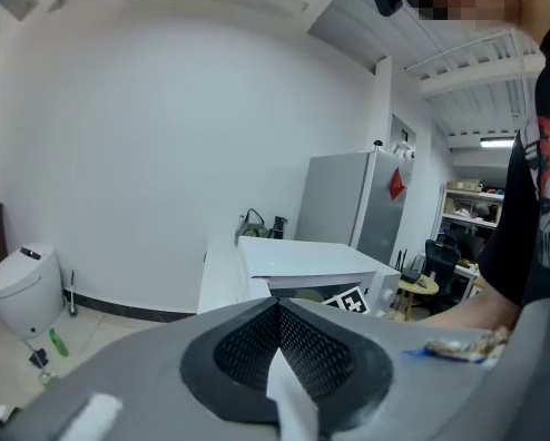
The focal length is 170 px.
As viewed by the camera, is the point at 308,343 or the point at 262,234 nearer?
the point at 308,343

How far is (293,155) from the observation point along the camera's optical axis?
1195 millimetres

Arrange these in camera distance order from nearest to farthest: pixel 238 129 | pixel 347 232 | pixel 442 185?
pixel 347 232 → pixel 238 129 → pixel 442 185

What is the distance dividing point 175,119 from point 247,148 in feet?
1.689

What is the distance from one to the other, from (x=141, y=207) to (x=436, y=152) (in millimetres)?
3573

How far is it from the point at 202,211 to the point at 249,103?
0.812 m

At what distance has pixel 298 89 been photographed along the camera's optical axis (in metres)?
1.108

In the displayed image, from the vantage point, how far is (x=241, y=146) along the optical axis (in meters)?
1.070

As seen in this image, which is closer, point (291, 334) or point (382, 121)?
point (291, 334)

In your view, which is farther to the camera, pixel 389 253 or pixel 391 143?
pixel 391 143

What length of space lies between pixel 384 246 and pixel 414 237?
60.04 inches

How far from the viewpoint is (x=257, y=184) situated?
1150mm

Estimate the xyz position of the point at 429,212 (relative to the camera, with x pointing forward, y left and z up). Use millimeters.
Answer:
(1878, -2262, 103)

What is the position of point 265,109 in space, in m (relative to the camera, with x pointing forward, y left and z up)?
(1.069, 0.084, 0.792)

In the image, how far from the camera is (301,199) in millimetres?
1265

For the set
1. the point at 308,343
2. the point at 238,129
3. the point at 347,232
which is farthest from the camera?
the point at 238,129

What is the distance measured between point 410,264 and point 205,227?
8.336 feet

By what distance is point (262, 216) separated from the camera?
3.914 feet

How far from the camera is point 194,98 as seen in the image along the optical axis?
91.2cm

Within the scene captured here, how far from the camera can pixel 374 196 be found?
74.3 cm

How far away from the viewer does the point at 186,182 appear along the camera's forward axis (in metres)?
1.006

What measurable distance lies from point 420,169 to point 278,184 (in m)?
1.873

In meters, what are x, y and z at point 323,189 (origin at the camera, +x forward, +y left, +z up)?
(1.030, -0.308, 0.197)
